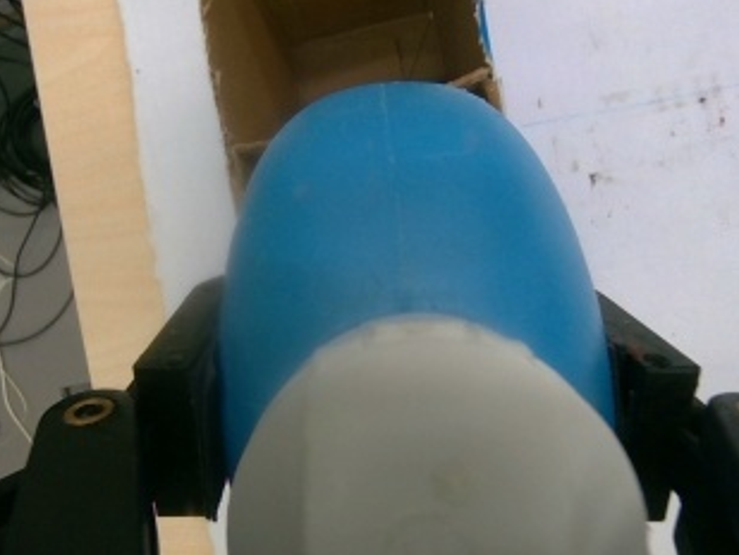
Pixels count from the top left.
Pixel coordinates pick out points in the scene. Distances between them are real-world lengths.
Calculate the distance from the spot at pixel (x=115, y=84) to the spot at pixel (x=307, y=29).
0.165 m
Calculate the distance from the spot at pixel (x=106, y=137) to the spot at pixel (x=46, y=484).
0.396 m
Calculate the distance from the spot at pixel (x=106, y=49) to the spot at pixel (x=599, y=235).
0.378 m
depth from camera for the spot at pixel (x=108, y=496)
0.053 m
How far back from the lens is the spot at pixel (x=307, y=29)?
0.324 m
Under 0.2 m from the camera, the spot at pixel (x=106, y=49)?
No
